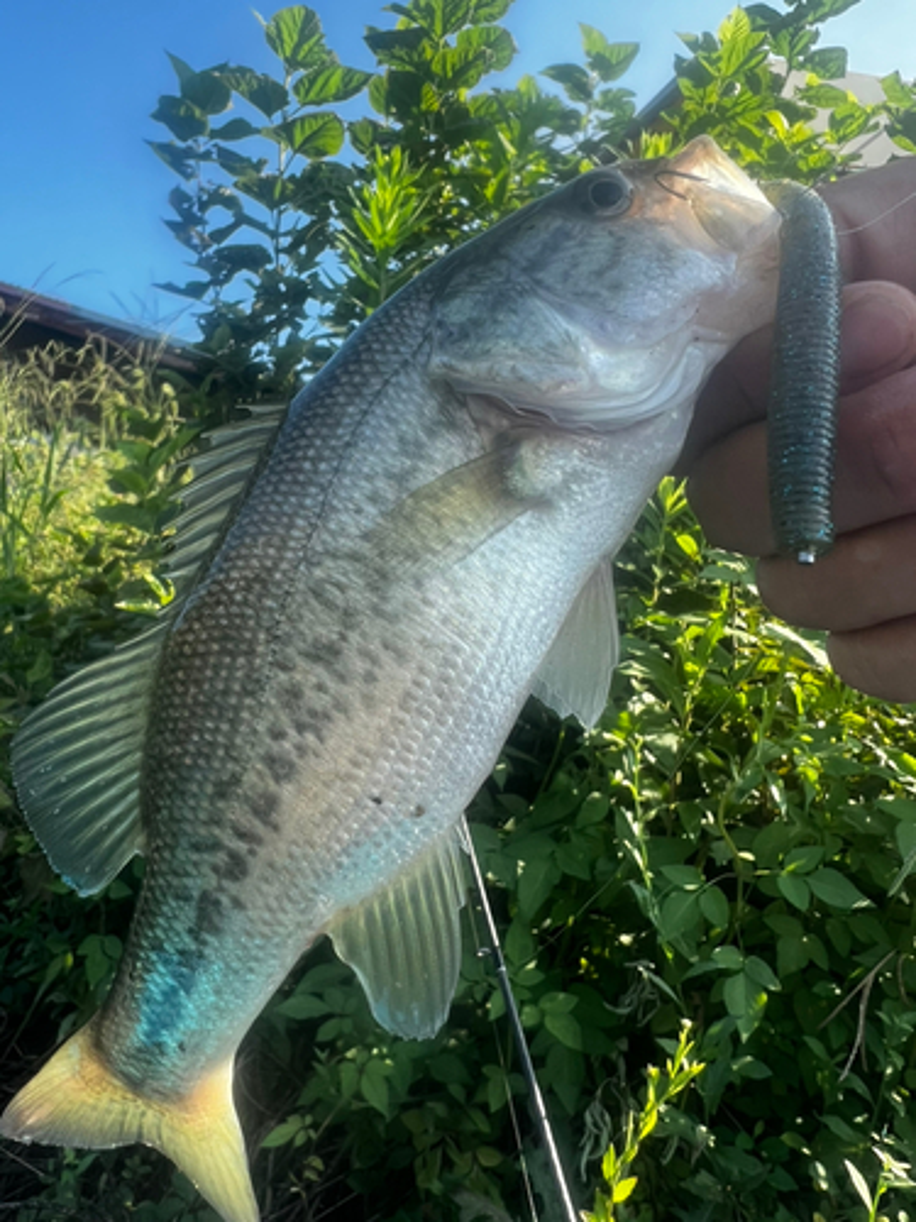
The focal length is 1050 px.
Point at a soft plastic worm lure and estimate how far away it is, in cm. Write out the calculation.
Pixel: (804, 375)
Opposite edges: (799, 560), (804, 189)
Span in the image = sqrt((804 - 799)**2 + (560 - 189)**2) = 371 px
Actual span ~ 7.2 cm
Depth = focal length * actual span / span in the image = 1050 * 7.2 / 371 = 20.4 cm
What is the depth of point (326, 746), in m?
0.227
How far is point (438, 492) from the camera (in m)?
0.230
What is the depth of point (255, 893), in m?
0.226
